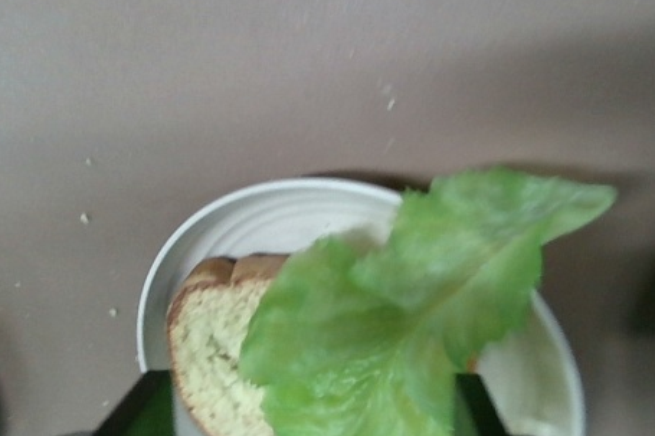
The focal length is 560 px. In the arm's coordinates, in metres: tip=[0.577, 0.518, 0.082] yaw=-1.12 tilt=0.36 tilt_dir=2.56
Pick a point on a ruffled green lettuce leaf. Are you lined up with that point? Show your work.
Ruffled green lettuce leaf: pixel (393, 334)
Spot straight below the gripper: (342, 352)
Offset right in the image ≈ 0.016 m
Offset up in the image ≈ 0.006 m
Image right, in the arm's axes = (cos(yaw), sin(yaw)) = (cos(-1.12), sin(-1.12)) = (0.436, -0.900)
Image up, in the arm's axes = (-sin(yaw), cos(yaw)) = (0.900, 0.436)
Move = offset right * image right + offset up * image up = 0.016 * (0.436, -0.900) + 0.006 * (0.900, 0.436) = (0.012, -0.012) m
New position = tip + move = (0.577, 0.518) + (0.012, -0.012) = (0.589, 0.506) m
Length of the move = sqrt(0.012^2 + (-0.012)^2) = 0.017 m
Lined up (within 0.02 m)? 0.017 < 0.02, so yes
